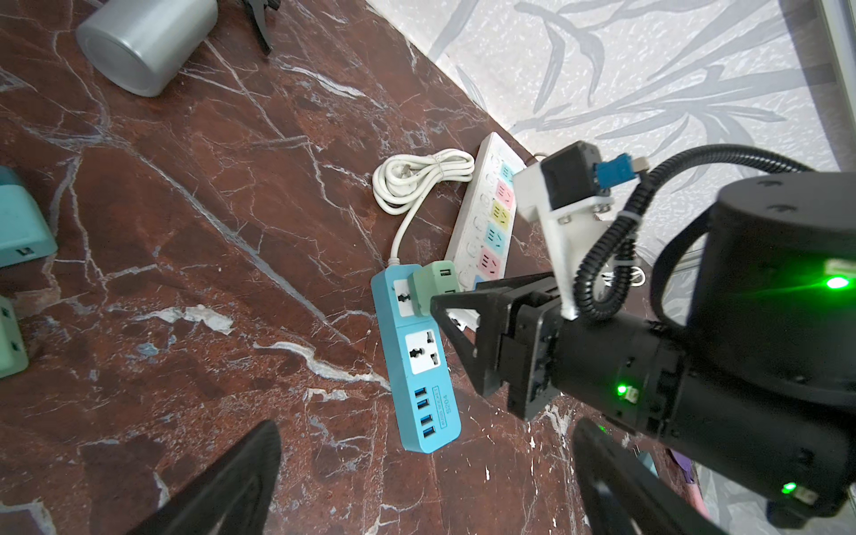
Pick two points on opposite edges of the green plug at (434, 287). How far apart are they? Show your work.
Actual size ≈ 4.4 cm
Edges: (411, 293), (457, 282)
Apparent size = √((457 − 411)² + (293 − 282)²) = 47 px
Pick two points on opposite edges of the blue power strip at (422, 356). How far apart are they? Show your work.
Actual size ≈ 5.6 cm
Edges: (386, 364), (443, 352)
Apparent size = √((443 − 386)² + (364 − 352)²) = 58 px
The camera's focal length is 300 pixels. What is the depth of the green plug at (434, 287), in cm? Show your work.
Depth = focal length × actual size ÷ apparent size = 300 × 4.4 ÷ 47 = 28.1 cm
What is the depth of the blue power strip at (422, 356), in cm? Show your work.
Depth = focal length × actual size ÷ apparent size = 300 × 5.6 ÷ 58 = 29.0 cm
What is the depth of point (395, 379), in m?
0.276
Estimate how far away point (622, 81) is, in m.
0.515
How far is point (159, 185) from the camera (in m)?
0.229
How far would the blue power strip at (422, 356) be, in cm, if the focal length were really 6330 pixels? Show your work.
Depth = focal length × actual size ÷ apparent size = 6330 × 5.6 ÷ 58 = 611.2 cm
